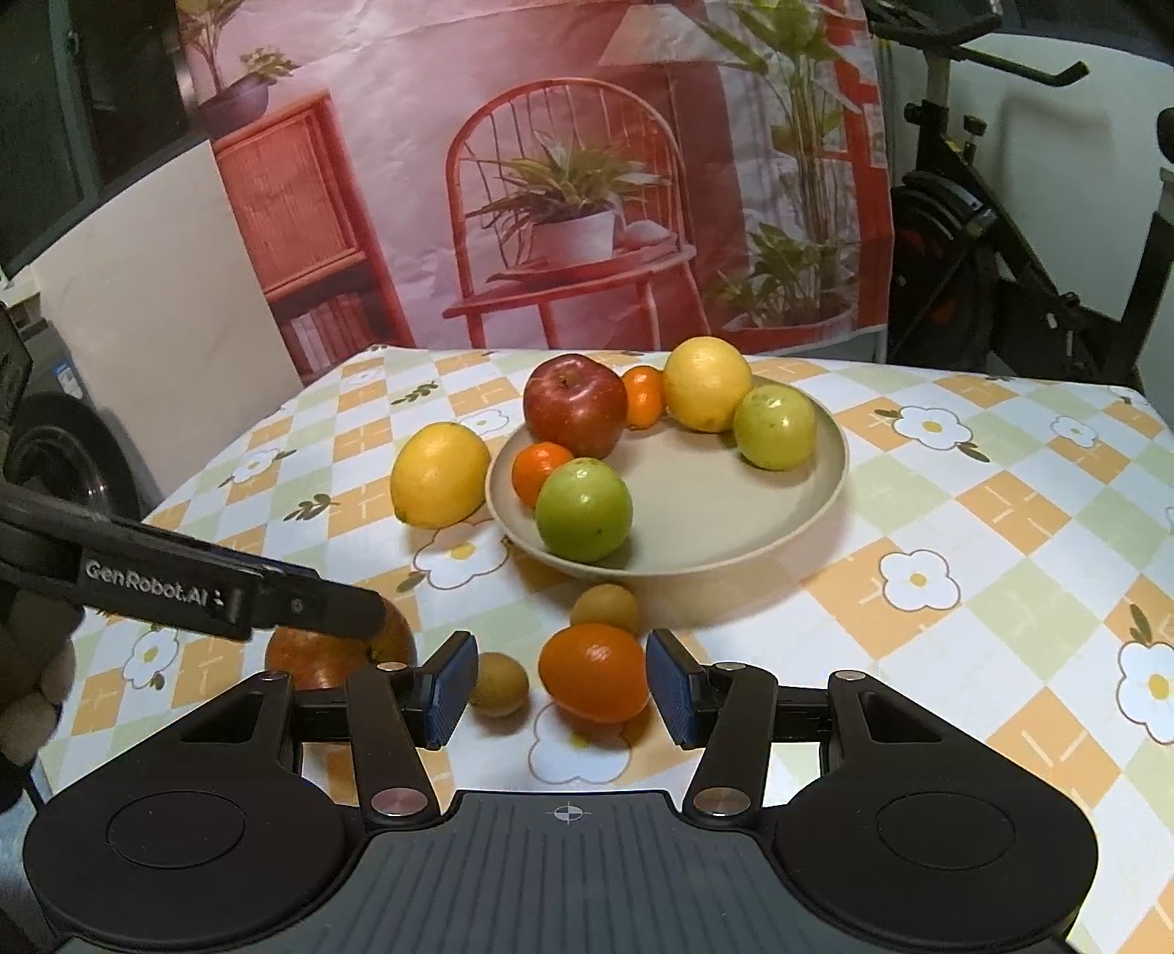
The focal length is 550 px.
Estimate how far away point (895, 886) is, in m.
0.037
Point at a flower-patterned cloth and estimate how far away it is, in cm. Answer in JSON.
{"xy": [992, 558], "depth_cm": 20.1}
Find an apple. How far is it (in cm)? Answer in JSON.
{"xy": [572, 398], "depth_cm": 29.5}
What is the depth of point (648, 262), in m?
0.896
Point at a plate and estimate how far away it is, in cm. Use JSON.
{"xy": [706, 511], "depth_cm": 27.5}
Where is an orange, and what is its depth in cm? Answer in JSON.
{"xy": [593, 664], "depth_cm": 18.2}
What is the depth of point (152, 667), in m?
0.272
